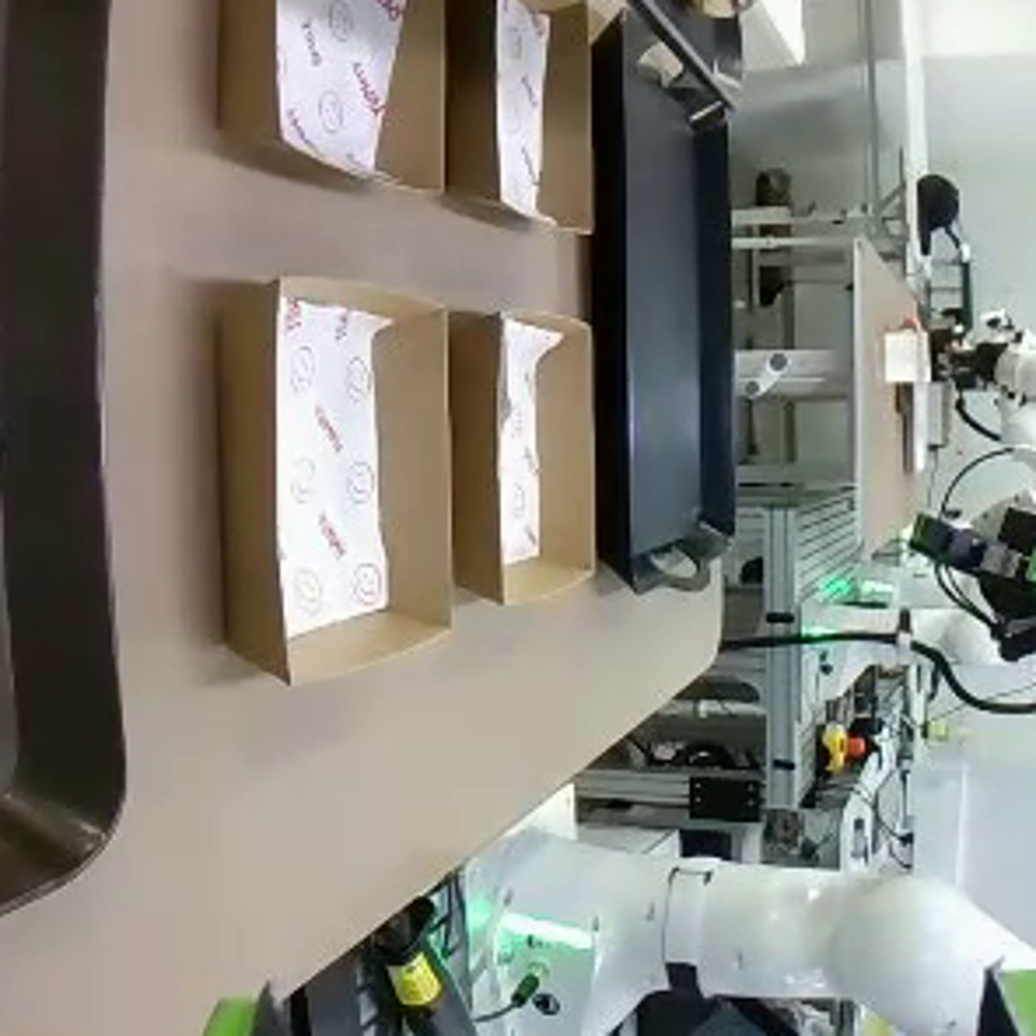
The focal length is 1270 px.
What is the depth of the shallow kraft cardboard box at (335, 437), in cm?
51.5
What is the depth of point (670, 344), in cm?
93.9
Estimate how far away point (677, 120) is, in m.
0.942
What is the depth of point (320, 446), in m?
0.496
